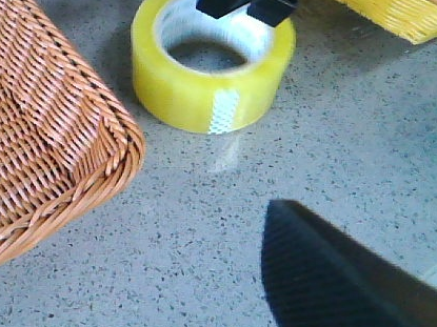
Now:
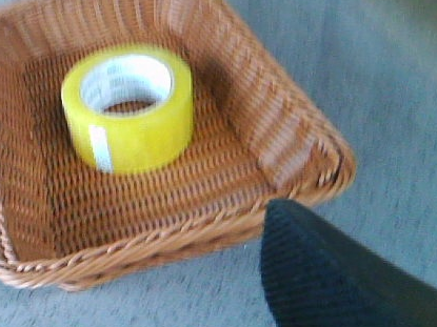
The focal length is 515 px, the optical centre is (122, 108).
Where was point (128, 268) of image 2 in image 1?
out of view
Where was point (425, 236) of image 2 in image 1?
[222, 197]
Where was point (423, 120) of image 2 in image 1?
[214, 67]
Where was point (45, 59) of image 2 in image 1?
out of view
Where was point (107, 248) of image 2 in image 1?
out of view
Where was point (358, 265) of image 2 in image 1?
on the gripper
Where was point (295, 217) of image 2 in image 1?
on the gripper
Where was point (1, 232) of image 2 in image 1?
out of view
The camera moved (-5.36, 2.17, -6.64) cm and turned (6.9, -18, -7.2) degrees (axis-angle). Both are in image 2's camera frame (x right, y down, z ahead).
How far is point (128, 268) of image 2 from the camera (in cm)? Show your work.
Same point in image 1: out of view, so can't triangulate
Depth by eye ≈ 34.4 cm
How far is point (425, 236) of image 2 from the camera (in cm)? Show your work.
Same point in image 1: (222, 197)
Lens distortion: small
Without the rotation = (222, 197) rotated by (-6.9, 18, 7.2) degrees = (395, 303)
Shift in y = 303 - 236 = 67 px
Pixels from centre = 303 - 108 = 195 px
Depth = (focal length × move down - pixels from centre × move ahead) / shift = (515 × 2.17 - 195 × (-6.64)) / 67 = (1117.55 - (-1294.8)) / 67 = 2412.35 / 67 = 36.0 cm
